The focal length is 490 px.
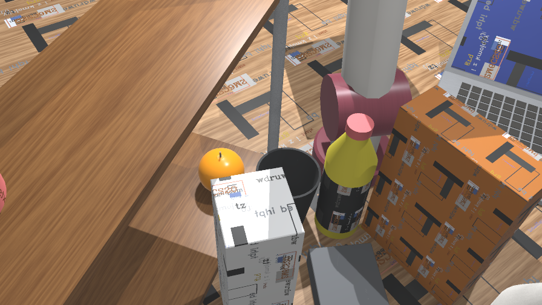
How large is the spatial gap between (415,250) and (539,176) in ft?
0.624

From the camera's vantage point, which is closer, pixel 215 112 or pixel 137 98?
pixel 137 98

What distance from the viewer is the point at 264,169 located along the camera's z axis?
0.637 m

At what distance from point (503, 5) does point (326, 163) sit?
18.86 inches

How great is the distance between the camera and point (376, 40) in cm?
57.6

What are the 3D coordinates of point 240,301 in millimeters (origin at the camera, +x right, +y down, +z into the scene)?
(-30, 145, 475)

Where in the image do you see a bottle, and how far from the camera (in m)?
[346, 179], 0.564 m

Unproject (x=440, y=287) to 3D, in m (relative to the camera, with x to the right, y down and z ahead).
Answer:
(0.205, 0.164, 0.591)

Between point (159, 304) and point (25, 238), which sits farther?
point (159, 304)

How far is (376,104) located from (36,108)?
1.307 feet

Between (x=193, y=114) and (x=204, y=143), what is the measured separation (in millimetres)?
358

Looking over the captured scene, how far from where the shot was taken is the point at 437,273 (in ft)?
1.910

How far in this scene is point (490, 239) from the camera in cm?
48.6

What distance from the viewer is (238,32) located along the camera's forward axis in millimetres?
470

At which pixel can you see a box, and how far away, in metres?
(256,238), 0.401 metres

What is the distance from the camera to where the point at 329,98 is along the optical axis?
65.3cm

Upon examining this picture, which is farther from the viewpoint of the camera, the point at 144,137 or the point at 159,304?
the point at 159,304

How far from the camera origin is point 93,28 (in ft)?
1.529

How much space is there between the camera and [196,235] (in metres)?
0.642
